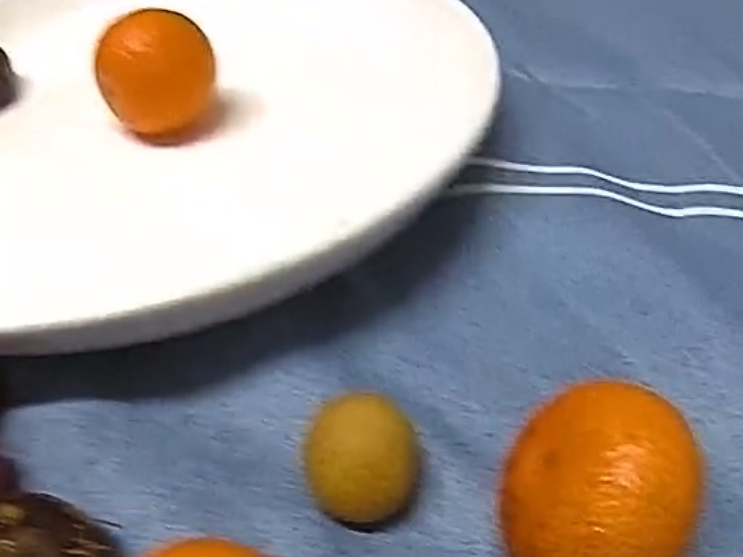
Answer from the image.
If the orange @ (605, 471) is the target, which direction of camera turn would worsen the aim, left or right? Left
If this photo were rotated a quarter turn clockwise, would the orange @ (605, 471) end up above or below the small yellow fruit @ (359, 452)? Below
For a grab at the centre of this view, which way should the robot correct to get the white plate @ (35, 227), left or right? Left
